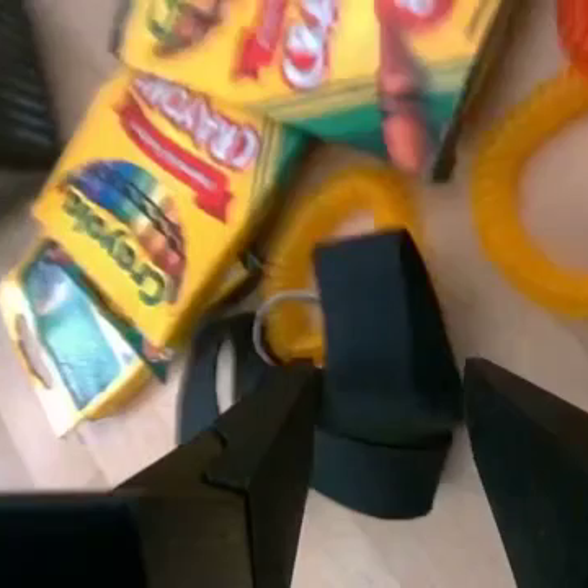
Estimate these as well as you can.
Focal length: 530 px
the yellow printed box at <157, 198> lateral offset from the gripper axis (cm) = 6 to the left
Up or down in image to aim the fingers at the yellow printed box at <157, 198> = up
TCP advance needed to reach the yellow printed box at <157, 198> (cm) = 6
